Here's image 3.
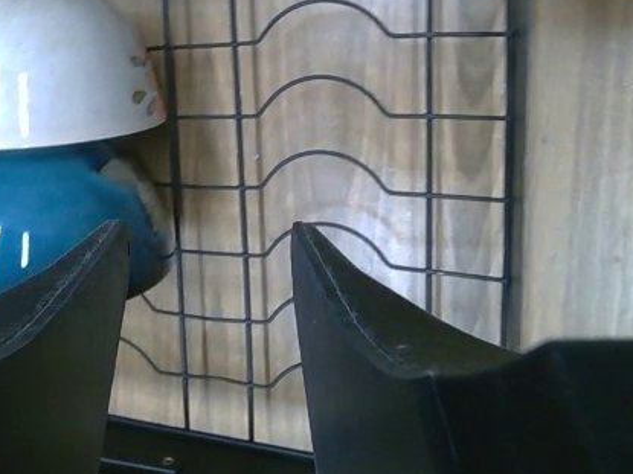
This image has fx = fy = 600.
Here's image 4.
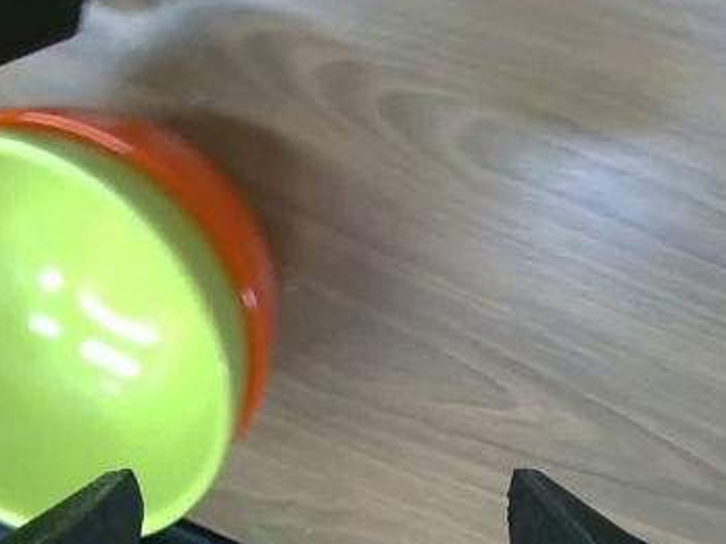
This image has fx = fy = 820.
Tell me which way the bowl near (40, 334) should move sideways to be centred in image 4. right
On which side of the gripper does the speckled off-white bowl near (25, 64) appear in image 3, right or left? left
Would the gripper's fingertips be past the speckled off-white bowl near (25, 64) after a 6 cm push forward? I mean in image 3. no
